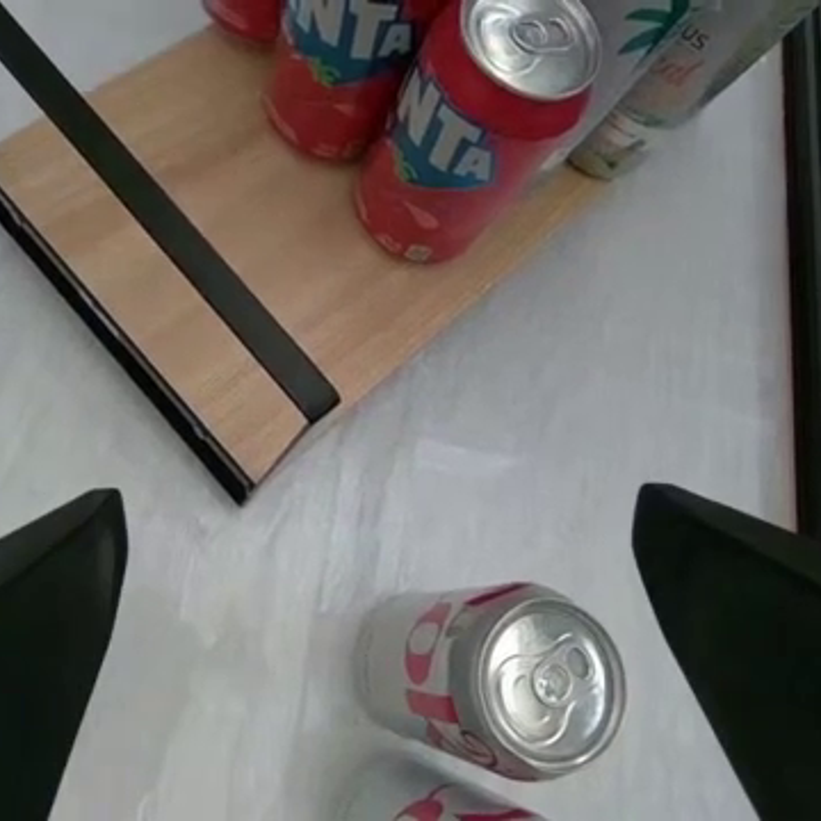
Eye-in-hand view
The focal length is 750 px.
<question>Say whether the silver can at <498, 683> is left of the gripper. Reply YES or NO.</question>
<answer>NO</answer>
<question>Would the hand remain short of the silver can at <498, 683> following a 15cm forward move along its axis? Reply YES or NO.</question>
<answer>NO</answer>
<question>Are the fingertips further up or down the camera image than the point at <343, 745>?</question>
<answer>up</answer>
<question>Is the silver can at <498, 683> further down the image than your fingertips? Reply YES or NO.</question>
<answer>YES</answer>
